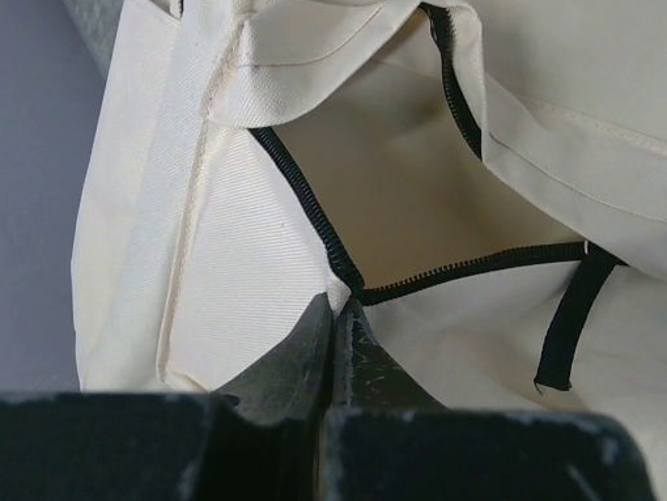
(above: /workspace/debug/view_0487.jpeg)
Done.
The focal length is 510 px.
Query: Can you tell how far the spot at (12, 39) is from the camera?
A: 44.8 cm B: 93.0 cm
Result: A: 44.8 cm
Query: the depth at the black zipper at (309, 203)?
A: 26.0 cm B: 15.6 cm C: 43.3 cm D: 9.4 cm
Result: B: 15.6 cm
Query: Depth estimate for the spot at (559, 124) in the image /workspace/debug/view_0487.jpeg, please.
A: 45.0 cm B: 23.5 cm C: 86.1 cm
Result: B: 23.5 cm
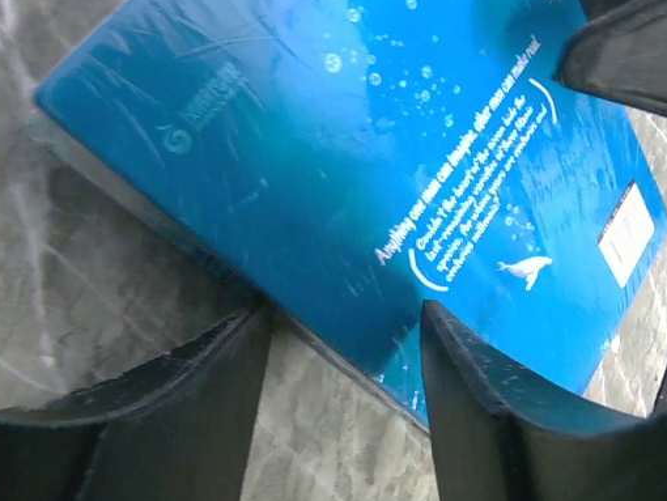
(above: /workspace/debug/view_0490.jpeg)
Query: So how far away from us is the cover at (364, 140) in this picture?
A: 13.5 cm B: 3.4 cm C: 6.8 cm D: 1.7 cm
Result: A: 13.5 cm
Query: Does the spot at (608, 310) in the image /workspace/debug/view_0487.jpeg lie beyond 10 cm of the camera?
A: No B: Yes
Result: B: Yes
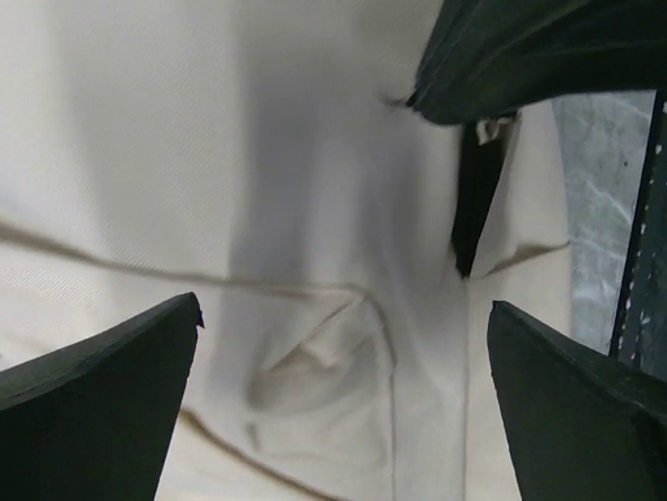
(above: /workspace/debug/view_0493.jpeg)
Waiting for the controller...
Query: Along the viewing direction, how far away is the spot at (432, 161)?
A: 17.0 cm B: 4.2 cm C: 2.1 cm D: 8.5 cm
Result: A: 17.0 cm
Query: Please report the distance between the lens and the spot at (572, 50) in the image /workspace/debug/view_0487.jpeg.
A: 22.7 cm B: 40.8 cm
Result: A: 22.7 cm
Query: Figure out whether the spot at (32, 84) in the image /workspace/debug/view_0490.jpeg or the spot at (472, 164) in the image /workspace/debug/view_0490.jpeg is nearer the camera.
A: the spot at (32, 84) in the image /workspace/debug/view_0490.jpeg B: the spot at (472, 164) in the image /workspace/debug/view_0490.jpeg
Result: A: the spot at (32, 84) in the image /workspace/debug/view_0490.jpeg
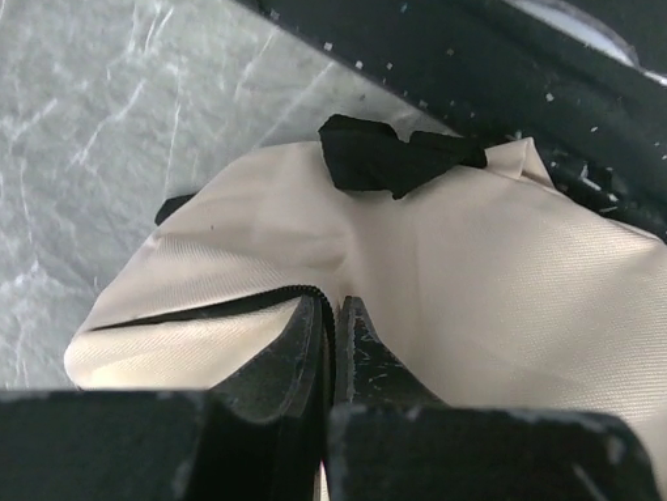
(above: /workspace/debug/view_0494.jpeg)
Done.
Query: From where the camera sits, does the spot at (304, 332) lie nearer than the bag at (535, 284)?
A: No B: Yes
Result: B: Yes
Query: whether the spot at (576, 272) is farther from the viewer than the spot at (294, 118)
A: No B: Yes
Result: A: No
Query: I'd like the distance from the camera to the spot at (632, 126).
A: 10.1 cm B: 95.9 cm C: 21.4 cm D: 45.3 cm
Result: C: 21.4 cm
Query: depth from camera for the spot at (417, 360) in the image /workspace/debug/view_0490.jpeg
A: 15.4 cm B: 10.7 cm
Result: A: 15.4 cm
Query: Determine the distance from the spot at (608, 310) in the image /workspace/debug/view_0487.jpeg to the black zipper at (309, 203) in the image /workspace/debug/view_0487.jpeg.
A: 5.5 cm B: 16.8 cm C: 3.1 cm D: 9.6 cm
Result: B: 16.8 cm
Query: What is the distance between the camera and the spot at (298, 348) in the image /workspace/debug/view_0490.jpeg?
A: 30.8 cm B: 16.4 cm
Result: B: 16.4 cm
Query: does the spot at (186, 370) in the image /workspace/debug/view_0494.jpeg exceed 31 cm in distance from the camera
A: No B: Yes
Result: A: No
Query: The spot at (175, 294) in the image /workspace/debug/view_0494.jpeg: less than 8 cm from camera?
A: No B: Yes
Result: A: No
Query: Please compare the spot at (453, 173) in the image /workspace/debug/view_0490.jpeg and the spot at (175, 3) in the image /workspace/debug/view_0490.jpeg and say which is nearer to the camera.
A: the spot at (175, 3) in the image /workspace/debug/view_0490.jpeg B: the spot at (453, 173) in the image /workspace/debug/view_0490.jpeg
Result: A: the spot at (175, 3) in the image /workspace/debug/view_0490.jpeg
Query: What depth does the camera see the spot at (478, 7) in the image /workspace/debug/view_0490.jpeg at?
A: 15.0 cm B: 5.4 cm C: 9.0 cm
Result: A: 15.0 cm
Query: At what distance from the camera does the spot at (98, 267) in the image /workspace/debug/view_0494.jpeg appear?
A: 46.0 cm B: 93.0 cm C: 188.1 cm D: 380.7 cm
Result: A: 46.0 cm
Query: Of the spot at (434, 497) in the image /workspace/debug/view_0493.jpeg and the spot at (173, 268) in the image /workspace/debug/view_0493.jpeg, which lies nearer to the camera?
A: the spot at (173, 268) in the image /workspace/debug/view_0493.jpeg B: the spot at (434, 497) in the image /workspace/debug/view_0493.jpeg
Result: A: the spot at (173, 268) in the image /workspace/debug/view_0493.jpeg
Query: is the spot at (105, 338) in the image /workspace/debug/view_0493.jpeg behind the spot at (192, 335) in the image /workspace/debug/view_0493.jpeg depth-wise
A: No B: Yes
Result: A: No
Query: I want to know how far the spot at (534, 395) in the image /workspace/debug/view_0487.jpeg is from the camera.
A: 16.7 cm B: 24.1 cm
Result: B: 24.1 cm
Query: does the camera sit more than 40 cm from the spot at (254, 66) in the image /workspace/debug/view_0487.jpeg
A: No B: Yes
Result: A: No
